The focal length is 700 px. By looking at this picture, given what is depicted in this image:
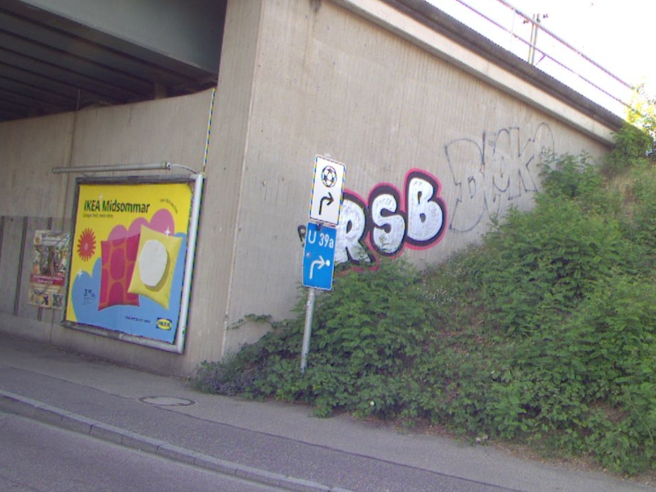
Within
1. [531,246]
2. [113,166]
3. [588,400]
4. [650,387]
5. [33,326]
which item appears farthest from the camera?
[33,326]

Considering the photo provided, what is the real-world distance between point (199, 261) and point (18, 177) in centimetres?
679

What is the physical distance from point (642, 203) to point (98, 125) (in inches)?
423

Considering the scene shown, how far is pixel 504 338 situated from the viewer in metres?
10.1

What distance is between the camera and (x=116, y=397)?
9101mm

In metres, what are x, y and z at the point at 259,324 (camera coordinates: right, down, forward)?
(-1.04, 1.19, 11.00)

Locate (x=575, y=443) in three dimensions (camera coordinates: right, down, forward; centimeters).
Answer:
(292, 223, 775)

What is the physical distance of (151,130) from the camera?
1278cm

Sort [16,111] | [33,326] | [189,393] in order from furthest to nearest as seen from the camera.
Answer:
[16,111] > [33,326] > [189,393]

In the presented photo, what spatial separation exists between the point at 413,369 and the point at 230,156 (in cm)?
420

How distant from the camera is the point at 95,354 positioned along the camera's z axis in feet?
43.1

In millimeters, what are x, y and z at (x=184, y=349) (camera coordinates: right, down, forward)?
(-2245, 1601, 11273)

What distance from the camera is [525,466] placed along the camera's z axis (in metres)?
7.28

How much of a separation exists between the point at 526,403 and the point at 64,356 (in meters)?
8.55

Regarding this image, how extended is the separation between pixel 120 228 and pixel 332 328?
15.4 ft

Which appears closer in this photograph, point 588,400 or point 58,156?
point 588,400

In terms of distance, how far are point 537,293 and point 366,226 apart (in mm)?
3466

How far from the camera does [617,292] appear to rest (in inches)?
356

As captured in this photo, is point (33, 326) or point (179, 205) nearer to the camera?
point (179, 205)

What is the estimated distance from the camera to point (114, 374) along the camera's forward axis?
1112 centimetres

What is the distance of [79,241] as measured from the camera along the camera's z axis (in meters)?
13.8

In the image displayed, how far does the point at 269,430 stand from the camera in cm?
784

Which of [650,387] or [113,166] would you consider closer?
[650,387]
